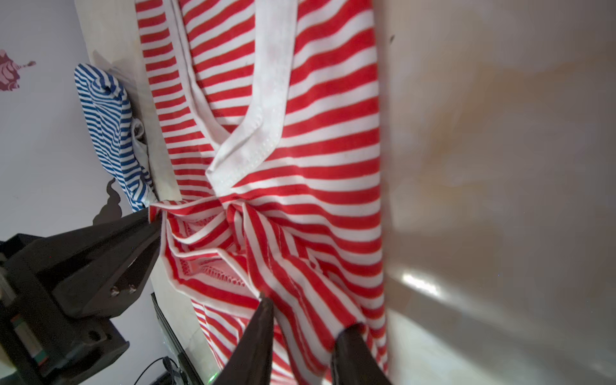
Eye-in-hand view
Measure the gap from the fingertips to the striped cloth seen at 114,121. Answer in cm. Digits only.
32.2
